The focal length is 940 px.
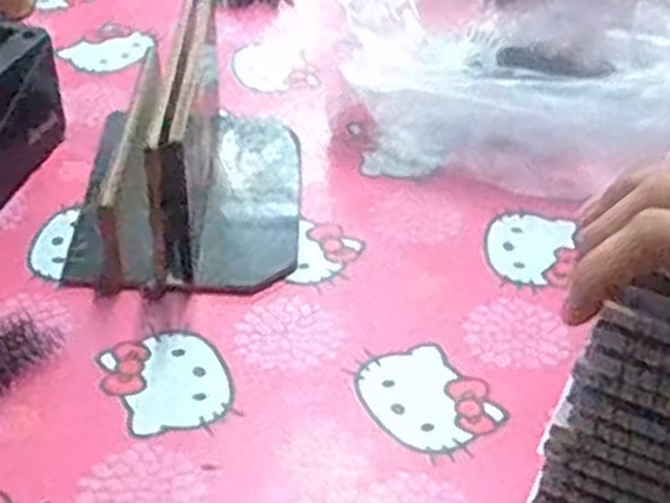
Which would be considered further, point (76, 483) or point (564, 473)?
point (76, 483)

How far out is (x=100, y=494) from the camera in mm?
507

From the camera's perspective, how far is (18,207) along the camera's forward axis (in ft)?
2.294

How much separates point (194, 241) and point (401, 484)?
0.747 feet

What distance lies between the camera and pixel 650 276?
0.308m

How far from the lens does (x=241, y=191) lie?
70.5 cm

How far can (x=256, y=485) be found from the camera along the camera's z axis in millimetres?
515

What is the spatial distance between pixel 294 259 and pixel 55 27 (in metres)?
0.401

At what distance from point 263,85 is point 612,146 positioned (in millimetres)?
306

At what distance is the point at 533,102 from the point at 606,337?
393mm

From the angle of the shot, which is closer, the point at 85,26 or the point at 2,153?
the point at 2,153

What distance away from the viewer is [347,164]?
74.7cm

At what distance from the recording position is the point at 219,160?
73.2cm

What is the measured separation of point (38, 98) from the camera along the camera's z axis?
71.7 centimetres

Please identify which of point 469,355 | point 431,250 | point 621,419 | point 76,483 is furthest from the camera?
point 431,250

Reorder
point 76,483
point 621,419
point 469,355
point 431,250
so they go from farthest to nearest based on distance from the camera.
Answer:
point 431,250
point 469,355
point 76,483
point 621,419

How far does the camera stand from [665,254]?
301mm

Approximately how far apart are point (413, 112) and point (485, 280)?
0.148 meters

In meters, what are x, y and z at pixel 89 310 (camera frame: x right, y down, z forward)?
(-0.160, 0.038, 0.608)

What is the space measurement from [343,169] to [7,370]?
30.3 cm

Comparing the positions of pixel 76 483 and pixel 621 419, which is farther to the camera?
pixel 76 483

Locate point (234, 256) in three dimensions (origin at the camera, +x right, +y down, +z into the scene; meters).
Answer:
(-0.070, 0.004, 0.651)

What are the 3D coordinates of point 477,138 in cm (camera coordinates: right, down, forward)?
(11.0, -8.7, 73.2)
